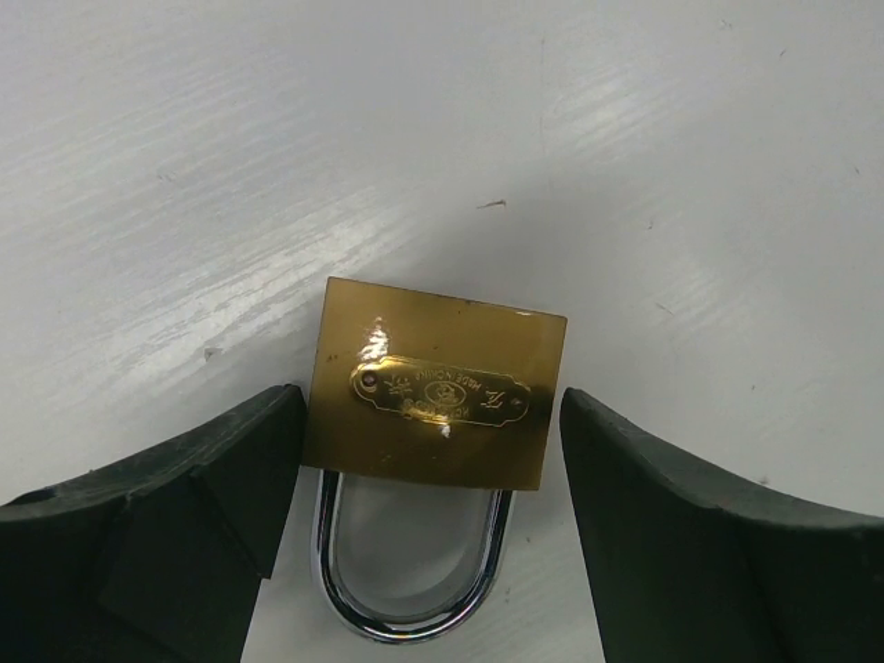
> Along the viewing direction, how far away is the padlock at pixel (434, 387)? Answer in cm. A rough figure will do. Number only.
14
